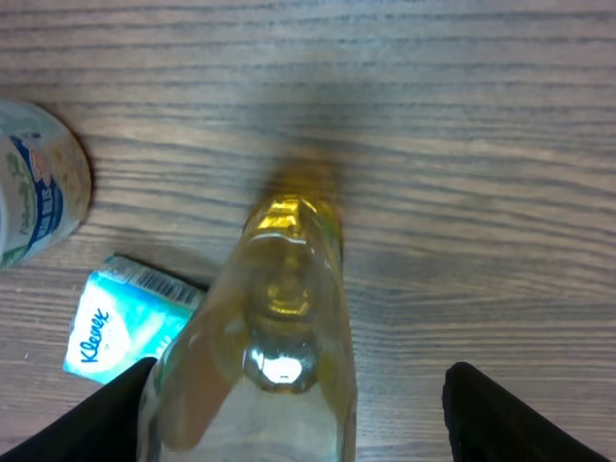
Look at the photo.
In the tool frame, the up-or-down offset from the tool line to the jar is 3.3 cm up.
The jar appears at a camera distance of 13.3 cm.
The left/right gap between the gripper fingers and the jar measures 10.3 cm to the left.
